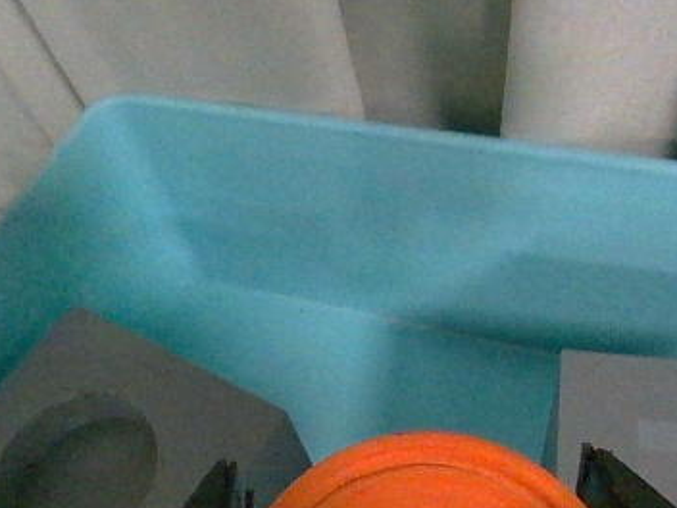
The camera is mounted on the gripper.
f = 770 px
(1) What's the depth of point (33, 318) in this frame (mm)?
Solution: About 265 mm
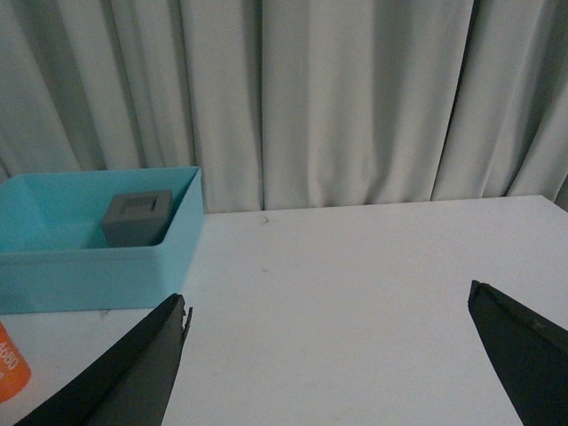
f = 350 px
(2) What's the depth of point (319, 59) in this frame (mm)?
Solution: About 534 mm
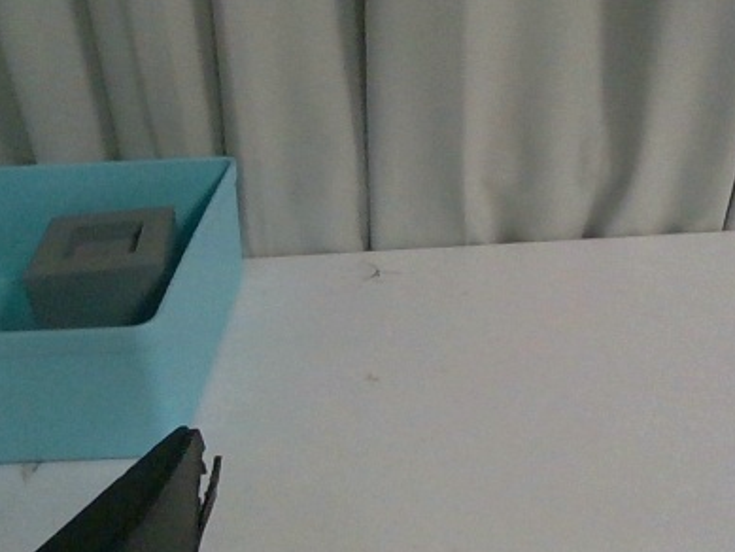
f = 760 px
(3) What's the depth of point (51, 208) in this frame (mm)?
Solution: About 633 mm
